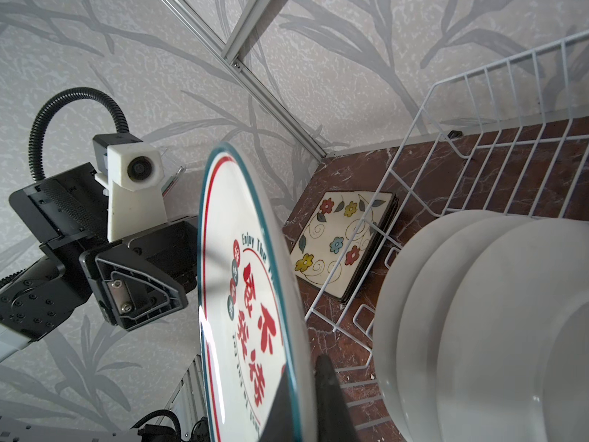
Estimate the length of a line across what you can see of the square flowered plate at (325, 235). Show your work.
Real size ≈ 20.7 cm
Opposite edges: (315, 286), (363, 191)
Size in pixels = √((363 - 315)² + (286 - 191)²) = 106 px
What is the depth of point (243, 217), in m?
0.15
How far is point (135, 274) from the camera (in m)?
0.19
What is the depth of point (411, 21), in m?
0.39
